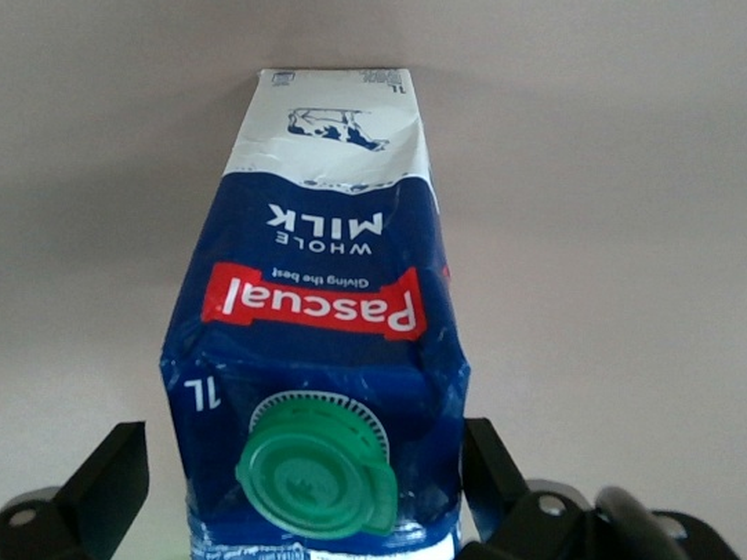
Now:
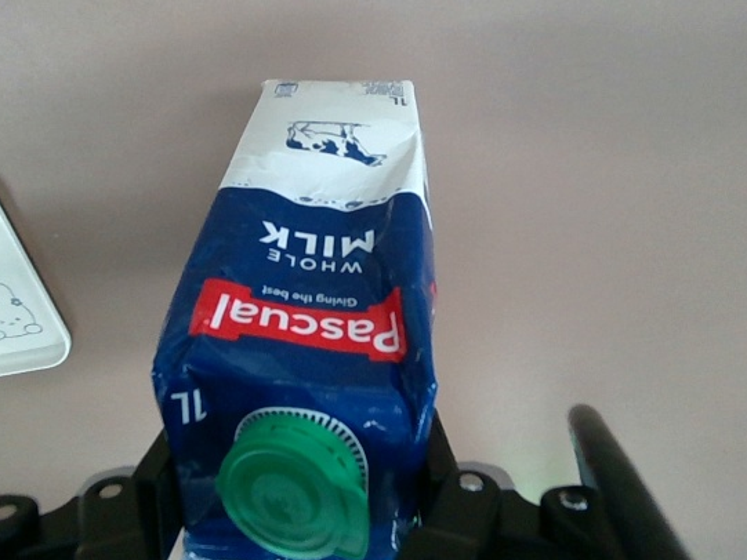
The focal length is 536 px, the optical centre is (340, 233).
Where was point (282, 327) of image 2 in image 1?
moved
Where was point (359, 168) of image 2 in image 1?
moved
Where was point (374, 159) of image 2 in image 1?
moved
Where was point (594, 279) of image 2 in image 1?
[458, 268]
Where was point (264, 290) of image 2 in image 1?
moved
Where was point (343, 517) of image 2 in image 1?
moved
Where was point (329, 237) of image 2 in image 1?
moved
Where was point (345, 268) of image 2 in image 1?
moved
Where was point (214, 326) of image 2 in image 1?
moved
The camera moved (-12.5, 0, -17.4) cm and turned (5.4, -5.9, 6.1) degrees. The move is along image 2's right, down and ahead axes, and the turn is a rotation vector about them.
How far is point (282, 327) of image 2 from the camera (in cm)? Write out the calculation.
Match in image 1: it moved, so can't triangulate
Depth by eye ≈ 12.7 cm
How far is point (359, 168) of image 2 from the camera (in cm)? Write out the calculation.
Match in image 1: it moved, so can't triangulate
Depth by eye ≈ 19.4 cm
